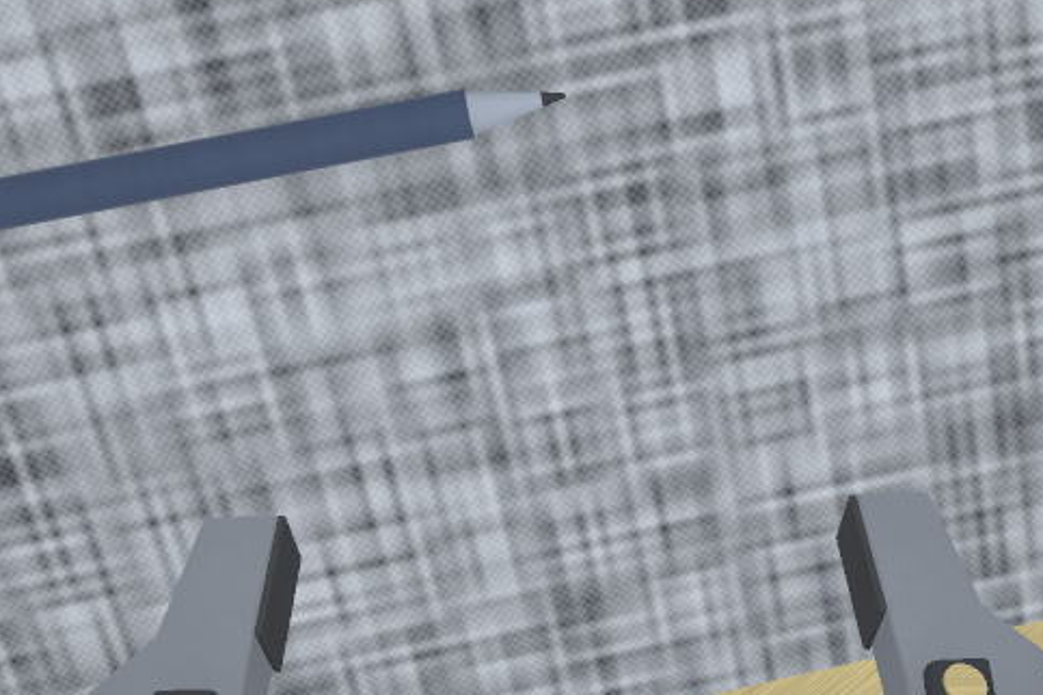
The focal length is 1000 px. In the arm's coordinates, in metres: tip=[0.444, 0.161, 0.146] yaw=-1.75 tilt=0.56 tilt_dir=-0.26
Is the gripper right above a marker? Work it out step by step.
Marker: pixel (212, 162)
Spot straight below the gripper: (539, 320)
Offset right in the image ≈ -0.069 m
Offset up in the image ≈ 0.041 m
Image right, in the arm's axes = (cos(yaw), sin(yaw)) = (cos(-1.75), sin(-1.75)) = (-0.178, -0.984)
Image up, in the arm's axes = (-sin(yaw), cos(yaw)) = (0.984, -0.178)
Move = offset right × image right + offset up × image up = -0.069 × (-0.178, -0.984) + 0.041 × (0.984, -0.178) = (0.053, 0.061) m
New position = tip + move = (0.444, 0.161) + (0.053, 0.061) = (0.497, 0.222) m
Distance to move = √(0.053² + 0.061²) = 0.081 m
Lined up (within 0.02 m)? 0.081 ≥ 0.02, so no
